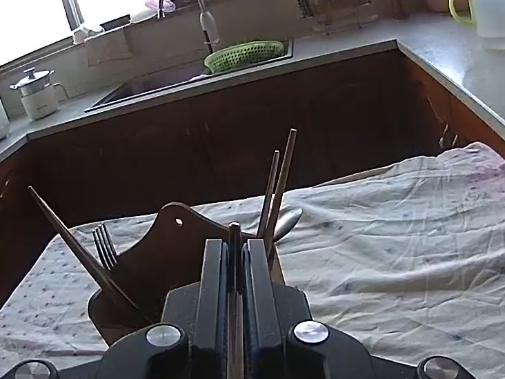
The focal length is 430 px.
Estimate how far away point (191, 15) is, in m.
1.836
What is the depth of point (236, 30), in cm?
182.9
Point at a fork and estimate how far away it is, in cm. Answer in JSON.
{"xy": [103, 241], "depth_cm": 35.3}
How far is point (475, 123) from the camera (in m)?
0.704
